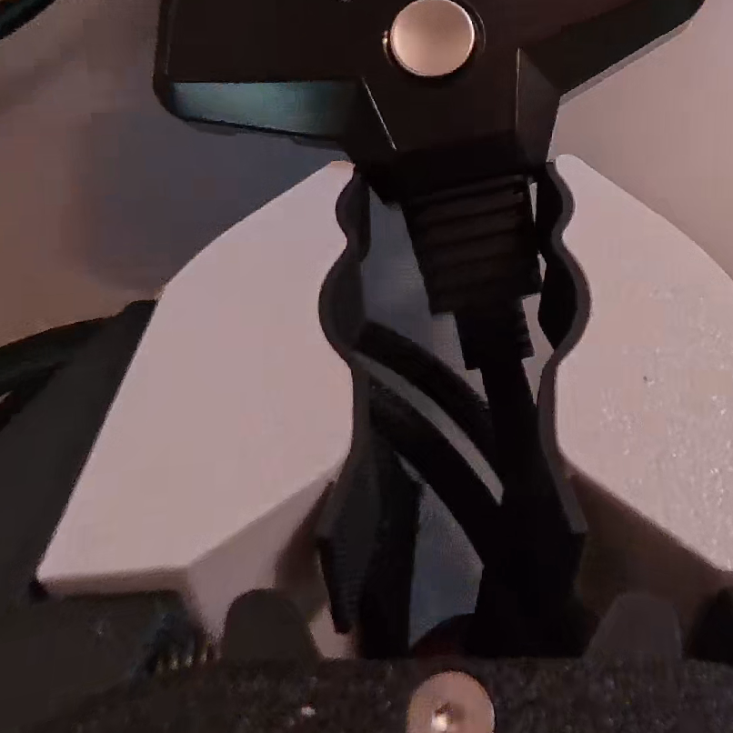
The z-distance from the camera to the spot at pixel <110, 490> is 77 millimeters.
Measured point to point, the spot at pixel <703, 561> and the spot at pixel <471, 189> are 74 millimeters apart.
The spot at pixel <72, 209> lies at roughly 175 millimeters from the camera.
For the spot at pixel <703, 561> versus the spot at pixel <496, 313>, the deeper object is the spot at pixel <496, 313>.
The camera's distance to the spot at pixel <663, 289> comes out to 91 millimeters.
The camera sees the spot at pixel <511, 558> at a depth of 140 millimeters.
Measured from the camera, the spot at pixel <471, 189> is 121 millimeters away.
